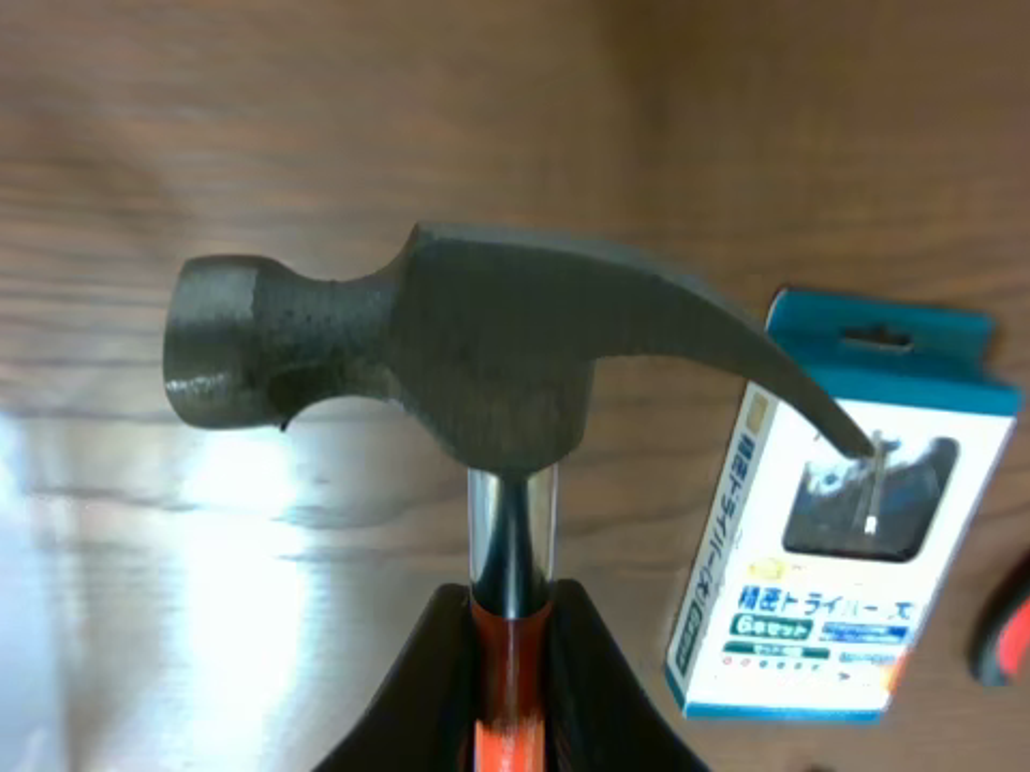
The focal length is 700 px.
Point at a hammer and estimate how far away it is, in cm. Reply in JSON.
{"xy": [466, 335], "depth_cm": 7.1}
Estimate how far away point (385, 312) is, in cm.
7.1
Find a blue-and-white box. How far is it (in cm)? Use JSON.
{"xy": [818, 567], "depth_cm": 21.9}
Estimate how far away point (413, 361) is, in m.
0.071
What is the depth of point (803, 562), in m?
0.218
